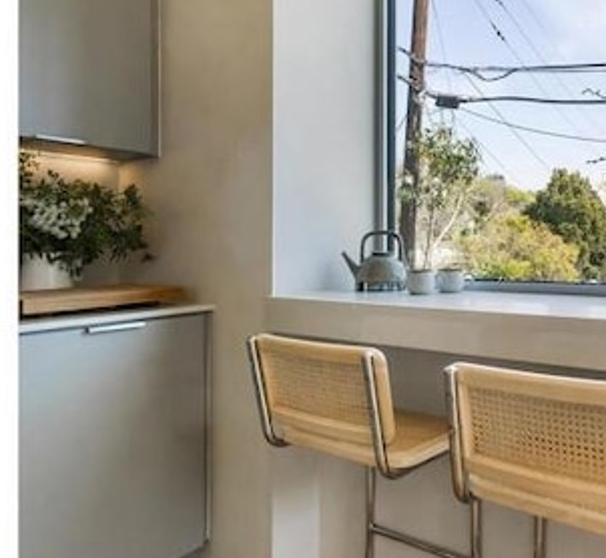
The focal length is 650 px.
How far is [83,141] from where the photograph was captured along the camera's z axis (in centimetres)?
197

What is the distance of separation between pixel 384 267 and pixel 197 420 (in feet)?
2.53

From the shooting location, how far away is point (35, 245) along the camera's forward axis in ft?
6.17

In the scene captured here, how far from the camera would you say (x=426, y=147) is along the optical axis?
236 cm

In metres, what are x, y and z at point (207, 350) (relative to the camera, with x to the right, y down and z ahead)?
(-0.32, 0.23, 2.14)

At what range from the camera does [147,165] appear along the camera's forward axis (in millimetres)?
2254

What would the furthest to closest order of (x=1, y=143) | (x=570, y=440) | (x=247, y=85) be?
(x=247, y=85) > (x=570, y=440) > (x=1, y=143)

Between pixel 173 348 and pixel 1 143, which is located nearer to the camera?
pixel 1 143

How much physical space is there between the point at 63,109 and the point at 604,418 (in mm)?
1605

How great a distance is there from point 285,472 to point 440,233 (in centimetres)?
96

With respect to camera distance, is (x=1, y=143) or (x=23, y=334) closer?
(x=1, y=143)

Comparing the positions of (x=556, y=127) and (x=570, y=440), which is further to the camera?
(x=556, y=127)

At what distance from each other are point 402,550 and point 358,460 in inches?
24.4

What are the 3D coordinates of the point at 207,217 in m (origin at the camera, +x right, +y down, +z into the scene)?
(-0.32, -0.21, 2.12)

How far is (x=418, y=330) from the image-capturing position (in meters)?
1.78

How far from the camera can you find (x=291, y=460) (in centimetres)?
215

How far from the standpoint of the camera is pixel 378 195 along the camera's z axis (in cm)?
246

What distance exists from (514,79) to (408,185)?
1.58 ft

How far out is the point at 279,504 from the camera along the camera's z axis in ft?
6.90

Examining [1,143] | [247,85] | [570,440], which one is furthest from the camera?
[247,85]

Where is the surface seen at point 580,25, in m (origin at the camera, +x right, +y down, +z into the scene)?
(0.81, -0.77, 2.05)

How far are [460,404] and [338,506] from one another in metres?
0.94

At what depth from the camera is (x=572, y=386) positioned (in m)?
1.31
